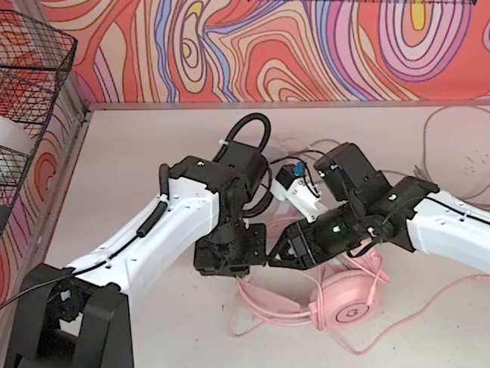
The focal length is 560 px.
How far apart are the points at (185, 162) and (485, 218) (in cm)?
34.7
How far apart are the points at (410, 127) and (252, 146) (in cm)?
55.2
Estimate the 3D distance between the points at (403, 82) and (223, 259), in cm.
65.6
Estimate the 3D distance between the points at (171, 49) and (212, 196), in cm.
65.1
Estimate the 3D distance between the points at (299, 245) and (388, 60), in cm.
59.4
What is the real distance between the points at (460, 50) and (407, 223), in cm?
66.7
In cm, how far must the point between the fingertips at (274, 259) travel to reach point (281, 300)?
6.6
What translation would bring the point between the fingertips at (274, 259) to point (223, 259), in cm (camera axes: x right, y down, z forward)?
-6.6, -1.1, -6.7
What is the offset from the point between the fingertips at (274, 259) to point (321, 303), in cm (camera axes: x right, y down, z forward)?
7.1, 5.1, -5.7
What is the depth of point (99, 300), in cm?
45.7
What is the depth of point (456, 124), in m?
1.221
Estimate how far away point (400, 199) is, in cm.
66.1
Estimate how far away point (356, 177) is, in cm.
69.9
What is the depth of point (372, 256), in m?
0.830
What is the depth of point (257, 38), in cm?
115.7
